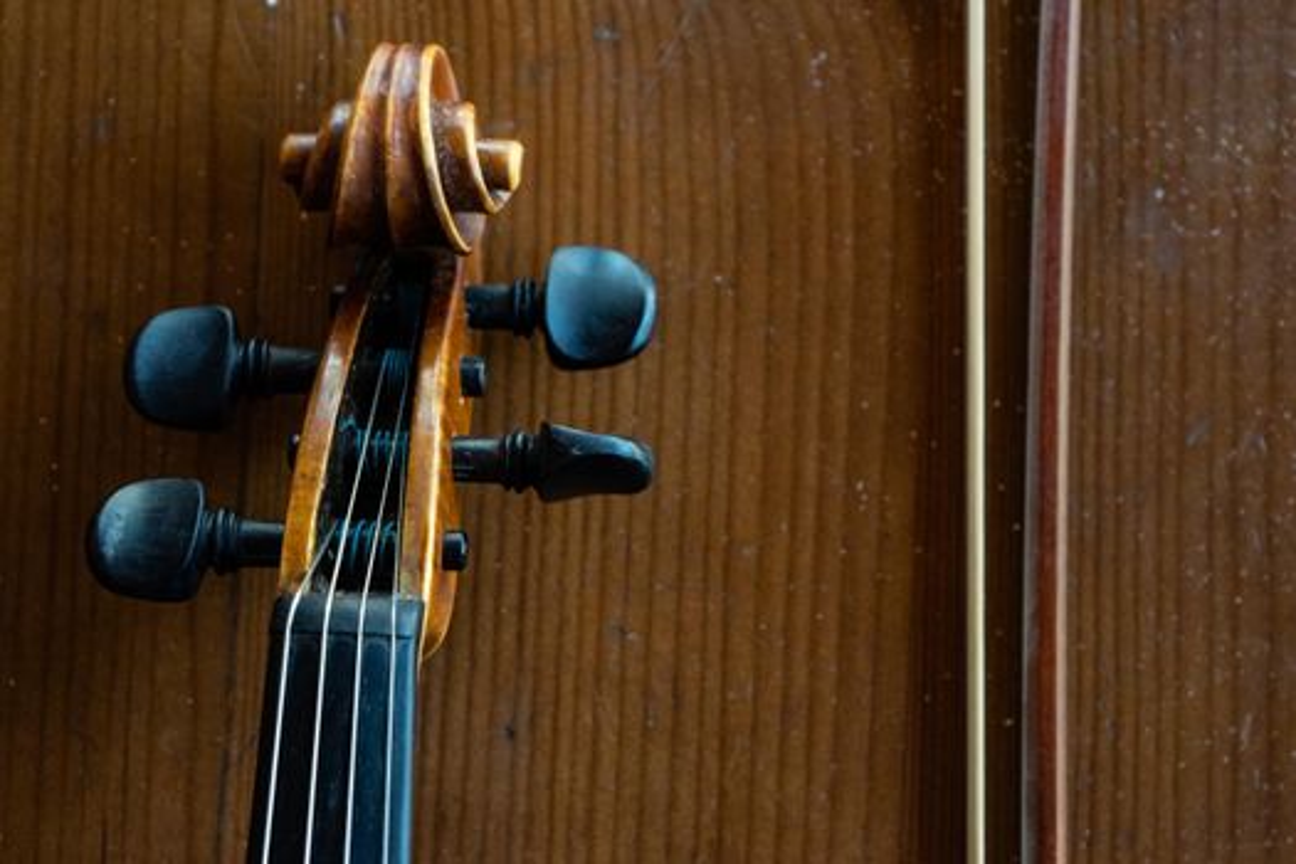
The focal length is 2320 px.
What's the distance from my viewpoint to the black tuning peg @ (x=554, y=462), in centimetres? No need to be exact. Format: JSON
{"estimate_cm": 41}
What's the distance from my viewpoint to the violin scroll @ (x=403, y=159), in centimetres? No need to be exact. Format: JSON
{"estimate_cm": 40}
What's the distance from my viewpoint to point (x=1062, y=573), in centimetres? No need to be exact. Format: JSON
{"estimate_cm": 47}
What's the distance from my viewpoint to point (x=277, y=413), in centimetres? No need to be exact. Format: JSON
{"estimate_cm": 47}
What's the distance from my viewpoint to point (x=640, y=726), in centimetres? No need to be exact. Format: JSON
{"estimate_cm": 47}
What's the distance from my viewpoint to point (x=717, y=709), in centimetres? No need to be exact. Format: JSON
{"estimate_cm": 47}
